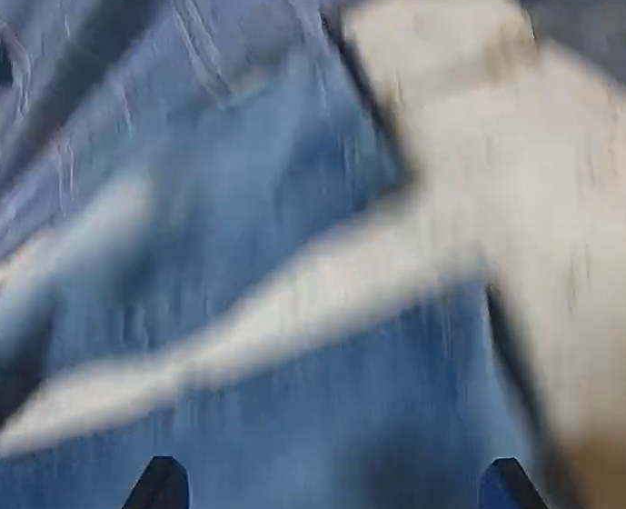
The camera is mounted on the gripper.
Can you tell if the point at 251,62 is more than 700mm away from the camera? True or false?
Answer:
false
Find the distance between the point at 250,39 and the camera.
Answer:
around 378mm
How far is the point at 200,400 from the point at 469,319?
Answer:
around 113mm
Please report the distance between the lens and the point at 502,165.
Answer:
around 220mm
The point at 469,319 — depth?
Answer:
around 182mm
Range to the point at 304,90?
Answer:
around 295mm
